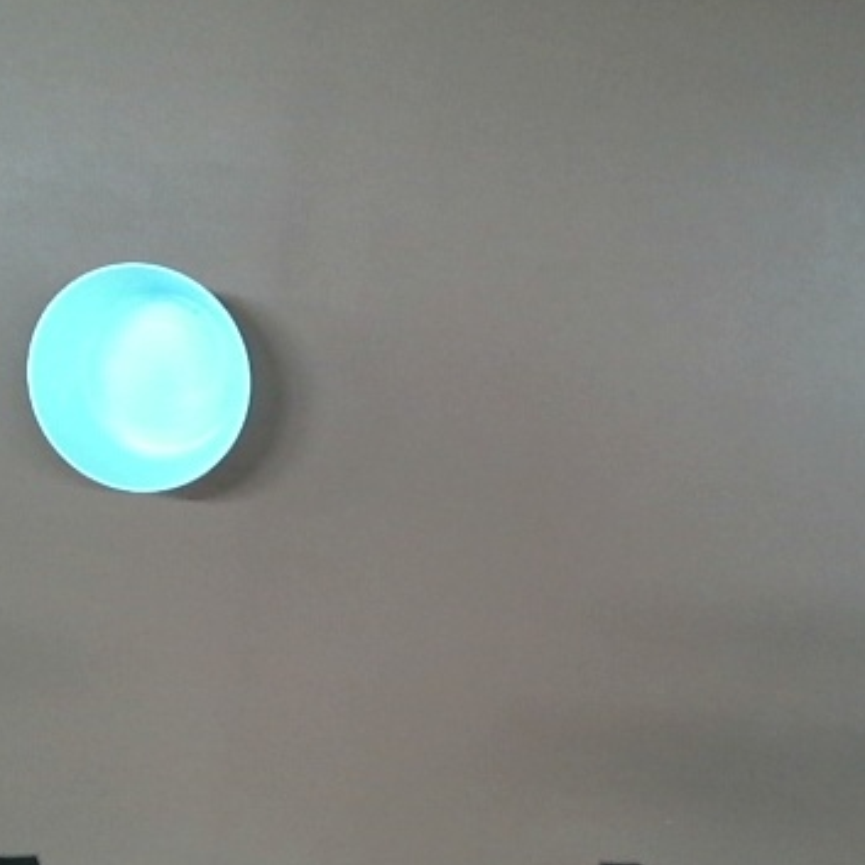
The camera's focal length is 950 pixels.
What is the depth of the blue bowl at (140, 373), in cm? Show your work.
Physical size: about 12.2 cm
Opposite edges: (138, 263), (138, 493)
Size in pixels = 493 - 263 = 230 px
Distance = focal length * physical size / size in pixels = 950 * 12.2 / 230 = 50.4 cm
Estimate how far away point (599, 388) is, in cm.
52.8
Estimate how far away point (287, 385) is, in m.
0.536
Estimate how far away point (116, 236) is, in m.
0.525
